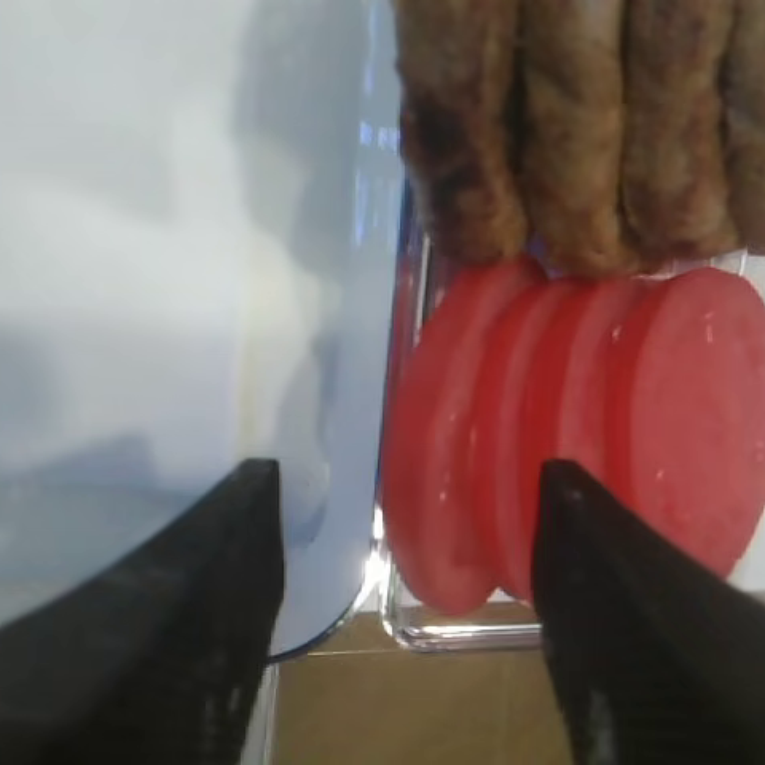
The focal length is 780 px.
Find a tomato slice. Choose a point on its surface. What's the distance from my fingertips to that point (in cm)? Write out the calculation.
Where the fingertips would meet: pixel (411, 517), depth ~ 12.2 cm
Tomato slice: pixel (426, 498), depth ~ 14.7 cm
Forward = object depth - fingertip depth = 14.7 - 12.2 = 2.5 cm
Right of the fingertips ~ 0.3 cm
Down from the fingertips ~ 0.1 cm
Total distance = sqrt(forward**2 + right**2 + down**2) = sqrt(2.5**2 + 0.3**2 + 0.1**2) = 2.5 cm
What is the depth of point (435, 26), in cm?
11.1
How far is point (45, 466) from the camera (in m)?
0.189
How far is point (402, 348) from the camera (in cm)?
16.8
